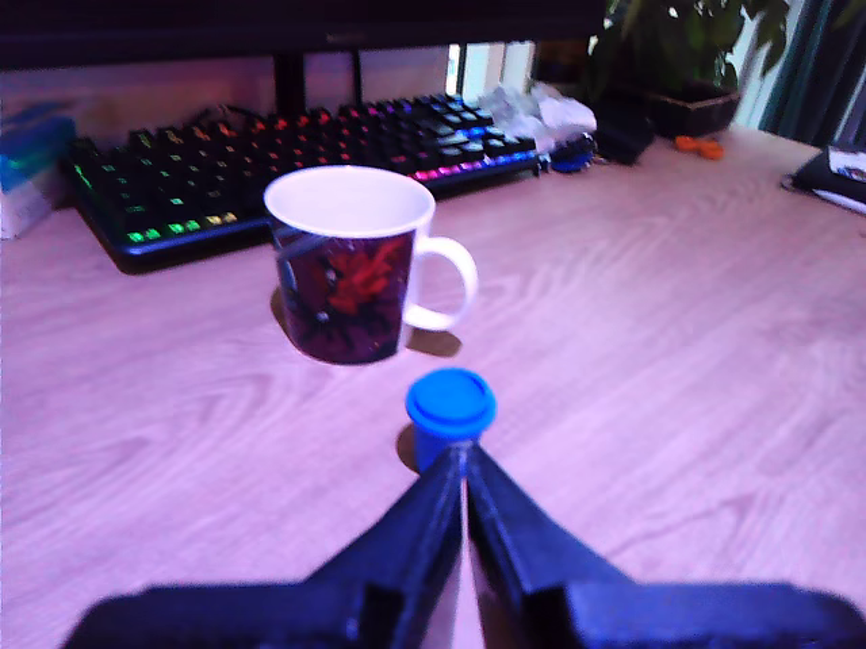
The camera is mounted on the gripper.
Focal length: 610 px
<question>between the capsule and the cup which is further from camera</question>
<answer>the cup</answer>
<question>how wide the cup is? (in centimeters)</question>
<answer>9.3 centimetres</answer>
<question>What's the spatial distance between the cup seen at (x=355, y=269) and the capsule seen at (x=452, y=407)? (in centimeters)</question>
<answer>8.4 centimetres</answer>
